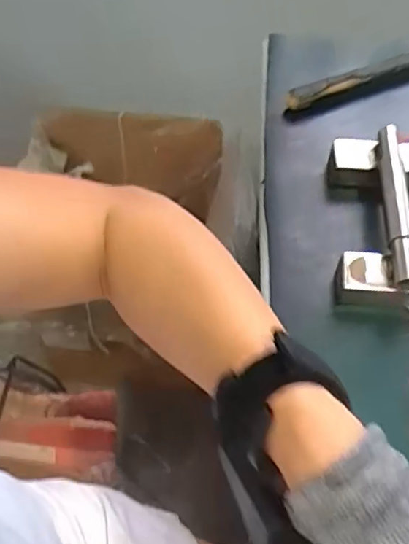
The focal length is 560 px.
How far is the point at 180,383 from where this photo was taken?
122.6 cm

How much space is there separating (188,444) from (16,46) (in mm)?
867

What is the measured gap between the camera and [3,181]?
11.64 inches

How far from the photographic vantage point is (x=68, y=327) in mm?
921

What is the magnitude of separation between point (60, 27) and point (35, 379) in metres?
0.724

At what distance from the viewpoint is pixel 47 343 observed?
98.6 cm

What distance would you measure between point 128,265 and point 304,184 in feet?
0.989

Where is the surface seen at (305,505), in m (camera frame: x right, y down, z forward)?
(0.035, 0.082, 0.184)

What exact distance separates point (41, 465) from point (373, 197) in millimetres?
452

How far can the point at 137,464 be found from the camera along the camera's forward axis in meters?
1.084

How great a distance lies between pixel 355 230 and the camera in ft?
1.769

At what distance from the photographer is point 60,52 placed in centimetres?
117.1

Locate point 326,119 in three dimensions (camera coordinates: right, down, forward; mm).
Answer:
(131, -158, 611)

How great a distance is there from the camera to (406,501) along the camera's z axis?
0.583 ft

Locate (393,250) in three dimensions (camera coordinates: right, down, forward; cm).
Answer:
(16.2, -1.7, 47.5)

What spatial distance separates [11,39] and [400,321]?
1.005 meters

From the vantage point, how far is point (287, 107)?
61.2 cm
